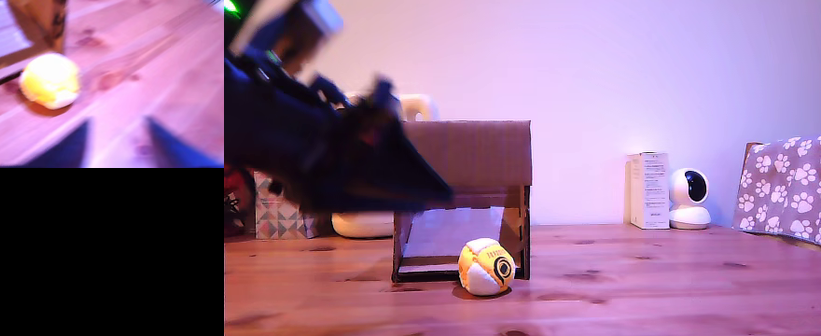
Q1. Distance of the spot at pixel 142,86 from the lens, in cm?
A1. It's roughly 29.1cm from the lens.

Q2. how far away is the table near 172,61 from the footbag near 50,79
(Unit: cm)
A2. approx 20.0cm

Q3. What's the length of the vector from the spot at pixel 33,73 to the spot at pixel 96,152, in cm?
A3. My estimate is 9.7cm.

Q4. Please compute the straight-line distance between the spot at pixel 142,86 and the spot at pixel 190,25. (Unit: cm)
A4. My estimate is 20.8cm.

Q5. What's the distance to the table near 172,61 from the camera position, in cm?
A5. 34.0cm.

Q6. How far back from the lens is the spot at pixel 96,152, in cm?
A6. About 21.9cm.

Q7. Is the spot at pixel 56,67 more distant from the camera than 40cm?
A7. No

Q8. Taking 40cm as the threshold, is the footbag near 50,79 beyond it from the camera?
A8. No

